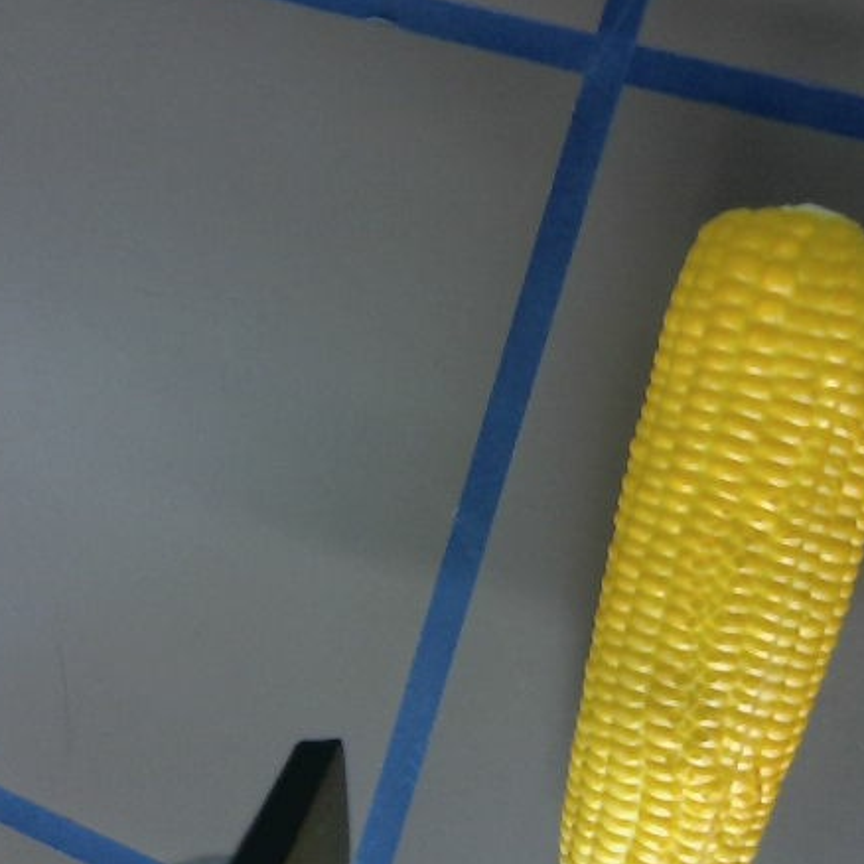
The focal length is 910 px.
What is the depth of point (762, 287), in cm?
17.0
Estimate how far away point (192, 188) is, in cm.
24.0
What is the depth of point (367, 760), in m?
0.234
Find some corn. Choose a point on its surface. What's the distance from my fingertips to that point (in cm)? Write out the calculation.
Where the fingertips would meet: pixel (616, 757), depth ≈ 16.0 cm
Corn: pixel (770, 425), depth ≈ 17.0 cm
Forward = object depth − fingertip depth = 17.0 − 16.0 = 1.0 cm
Right of the fingertips ≈ 2.9 cm
Down from the fingertips ≈ -5.8 cm
Straight-line distance = √(forward² + right² + down²) = √(1.0² + 2.9² + (-5.8)²) = 6.6 cm
